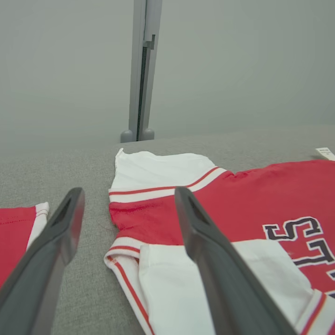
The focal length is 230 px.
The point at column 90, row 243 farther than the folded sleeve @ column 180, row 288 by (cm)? By about 2.9cm.
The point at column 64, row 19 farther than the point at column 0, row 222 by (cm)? By about 30.0cm.
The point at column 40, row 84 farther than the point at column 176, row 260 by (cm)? By about 35.1cm.
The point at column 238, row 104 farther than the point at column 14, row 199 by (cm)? By about 58.5cm.
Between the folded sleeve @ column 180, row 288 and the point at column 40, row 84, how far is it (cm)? Straight line: 57.5cm.
